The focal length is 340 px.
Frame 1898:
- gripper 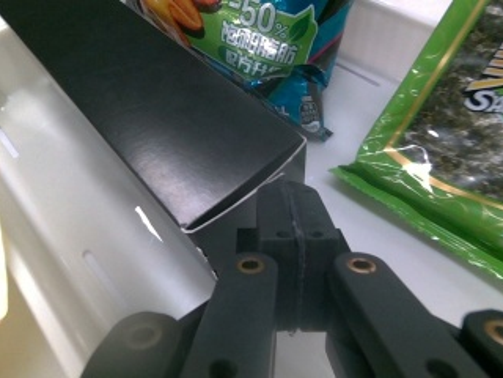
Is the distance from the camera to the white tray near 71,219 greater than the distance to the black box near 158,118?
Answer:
yes
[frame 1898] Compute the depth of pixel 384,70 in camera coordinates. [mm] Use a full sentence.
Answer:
The estimated depth of pixel 384,70 from the camera is 195 mm.
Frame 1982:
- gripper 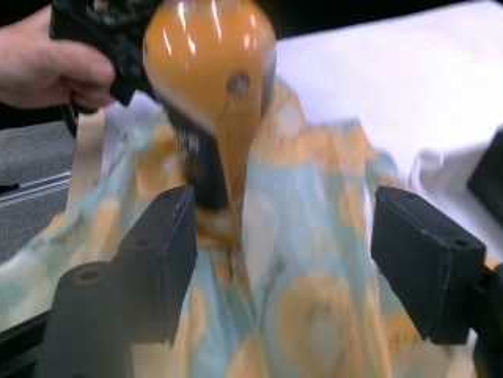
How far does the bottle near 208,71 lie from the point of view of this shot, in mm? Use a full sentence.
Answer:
Measured from the camera, the bottle near 208,71 is 137 mm away.
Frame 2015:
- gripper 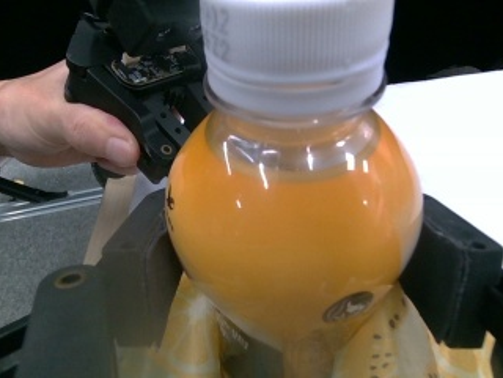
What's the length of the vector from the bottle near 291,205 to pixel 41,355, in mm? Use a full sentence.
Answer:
The direct distance between the bottle near 291,205 and pixel 41,355 works out to 43 mm.
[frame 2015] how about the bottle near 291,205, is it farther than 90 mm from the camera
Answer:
no
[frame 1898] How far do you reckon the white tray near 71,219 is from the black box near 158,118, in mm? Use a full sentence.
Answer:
The straight-line distance between the white tray near 71,219 and the black box near 158,118 is 80 mm.
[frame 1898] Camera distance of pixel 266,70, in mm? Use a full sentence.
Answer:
Pixel 266,70 is at a depth of 154 mm.
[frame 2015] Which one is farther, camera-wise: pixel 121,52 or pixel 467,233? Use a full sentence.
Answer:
Of pixel 121,52 and pixel 467,233, the more distant from the viewpoint is pixel 121,52.
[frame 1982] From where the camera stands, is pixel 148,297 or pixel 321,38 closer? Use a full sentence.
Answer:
Between pixel 148,297 and pixel 321,38, the lens is nearest to pixel 148,297.
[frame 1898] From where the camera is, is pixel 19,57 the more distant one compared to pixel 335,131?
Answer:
yes
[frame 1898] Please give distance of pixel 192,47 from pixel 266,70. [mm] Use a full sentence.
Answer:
Measured in 3D, the distance from pixel 192,47 to pixel 266,70 is 45 mm.
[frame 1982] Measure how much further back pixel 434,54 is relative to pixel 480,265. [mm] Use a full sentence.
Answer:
Compared with pixel 480,265, pixel 434,54 is farther from the lens by 296 mm.
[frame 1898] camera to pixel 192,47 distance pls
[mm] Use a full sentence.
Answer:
The estimated depth of pixel 192,47 from the camera is 174 mm.
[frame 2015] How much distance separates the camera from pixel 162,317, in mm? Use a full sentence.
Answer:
Pixel 162,317 sits 77 mm from the camera.
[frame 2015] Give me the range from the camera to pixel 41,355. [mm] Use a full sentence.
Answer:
The depth at pixel 41,355 is 50 mm.
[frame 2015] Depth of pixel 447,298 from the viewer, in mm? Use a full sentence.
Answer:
In camera coordinates, pixel 447,298 has a depth of 73 mm.
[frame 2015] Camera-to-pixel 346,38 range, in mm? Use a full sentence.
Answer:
The depth of pixel 346,38 is 42 mm.
